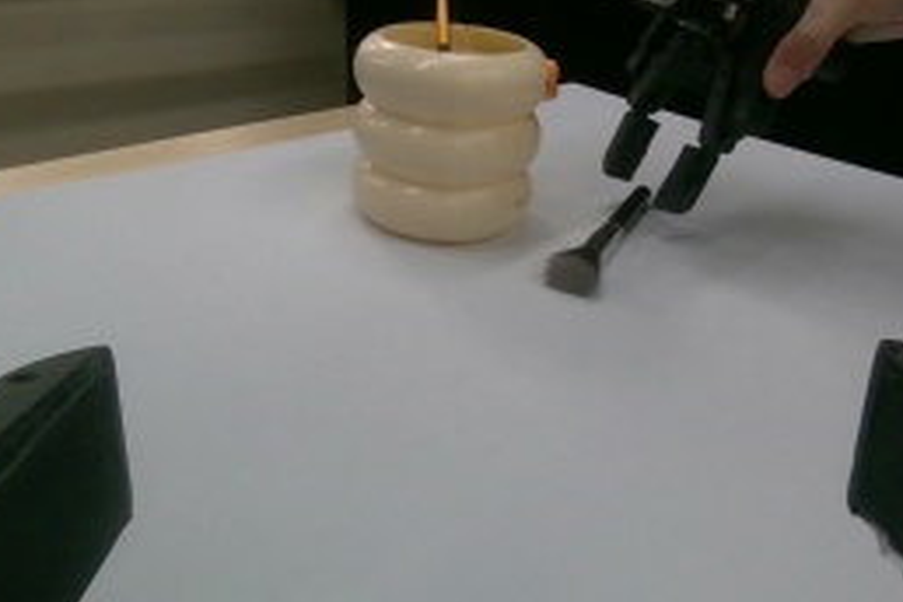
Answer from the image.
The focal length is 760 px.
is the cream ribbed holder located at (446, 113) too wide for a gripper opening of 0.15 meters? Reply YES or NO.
NO
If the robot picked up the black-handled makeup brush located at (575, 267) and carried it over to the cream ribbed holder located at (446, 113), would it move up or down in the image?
up
